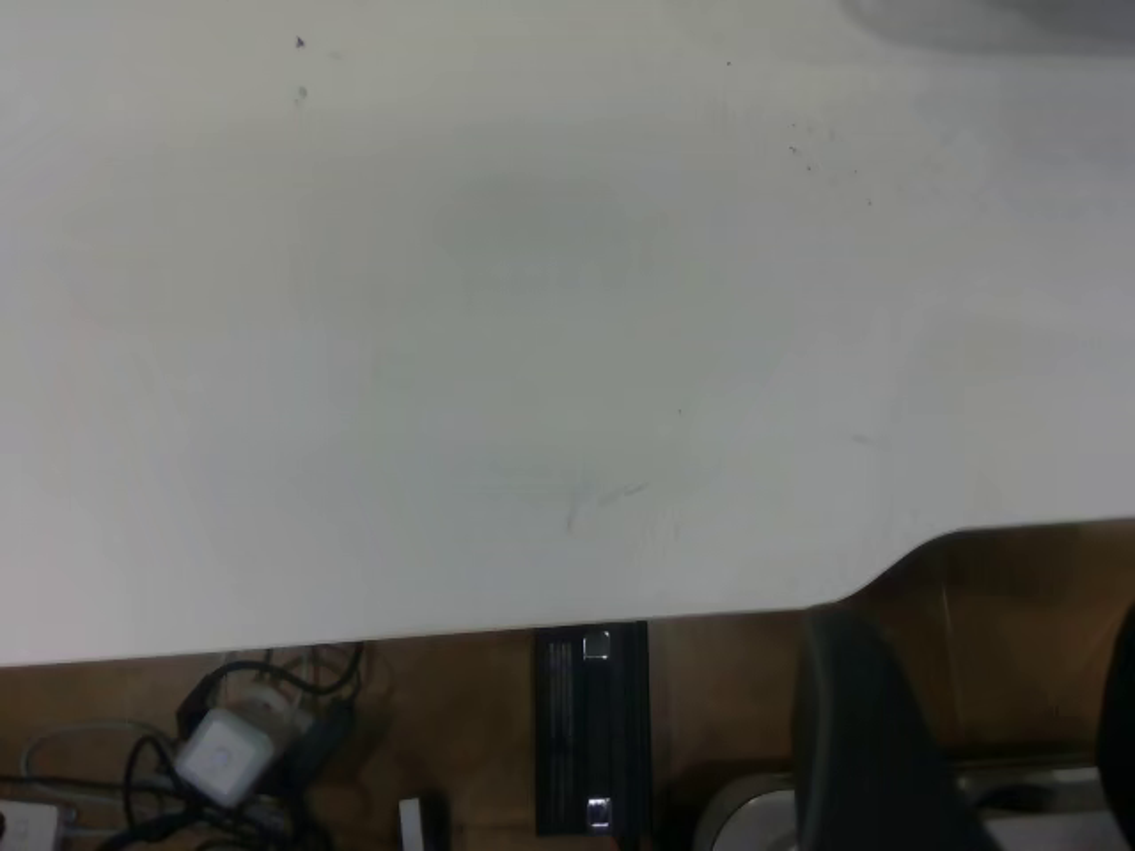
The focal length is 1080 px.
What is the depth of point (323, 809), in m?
1.115
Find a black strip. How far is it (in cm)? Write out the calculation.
Position in the image: (594, 736)
Edge pixels: (536, 737), (649, 735)
Size in pixels = √((649 − 536)² + (737 − 735)²) = 113 px
Physical size ≈ 11.6 cm
Depth = focal length × physical size ÷ size in pixels = 1080 × 11.6 ÷ 113 = 110.9 cm
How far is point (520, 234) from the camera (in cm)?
41.8
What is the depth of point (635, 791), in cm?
109.7
